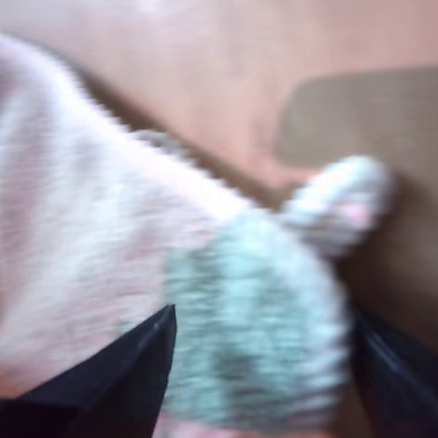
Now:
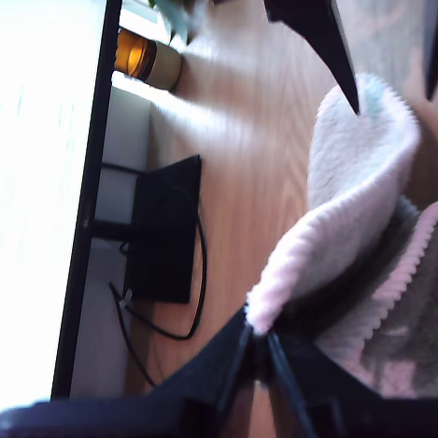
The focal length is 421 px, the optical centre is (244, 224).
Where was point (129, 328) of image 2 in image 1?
out of view
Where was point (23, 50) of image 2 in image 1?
out of view
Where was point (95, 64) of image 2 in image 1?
out of view
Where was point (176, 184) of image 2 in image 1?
out of view
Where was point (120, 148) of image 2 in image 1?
out of view
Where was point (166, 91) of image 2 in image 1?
out of view
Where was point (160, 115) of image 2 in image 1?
out of view
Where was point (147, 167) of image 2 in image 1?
out of view
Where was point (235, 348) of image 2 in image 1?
on the gripper
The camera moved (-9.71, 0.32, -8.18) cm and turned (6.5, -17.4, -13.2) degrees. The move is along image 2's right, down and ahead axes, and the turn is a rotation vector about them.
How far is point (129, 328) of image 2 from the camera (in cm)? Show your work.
Same point in image 1: out of view, so can't triangulate
Estimated depth ≈ 59.1 cm
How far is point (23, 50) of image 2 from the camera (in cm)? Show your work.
Same point in image 1: out of view, so can't triangulate
Estimated depth ≈ 44.1 cm
